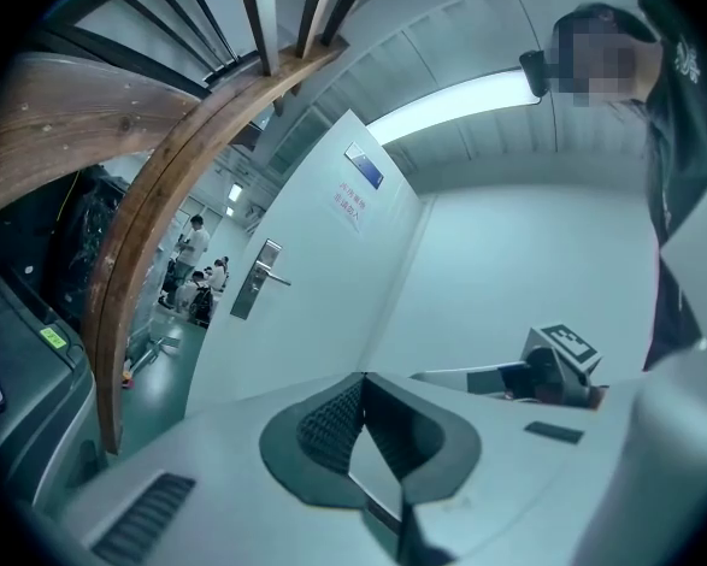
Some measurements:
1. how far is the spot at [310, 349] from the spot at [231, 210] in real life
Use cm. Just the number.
492.6
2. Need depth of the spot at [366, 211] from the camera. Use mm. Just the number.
1002
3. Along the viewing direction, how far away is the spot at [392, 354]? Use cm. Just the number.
105.7
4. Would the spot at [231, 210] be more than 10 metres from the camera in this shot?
no
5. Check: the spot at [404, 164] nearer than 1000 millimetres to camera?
no
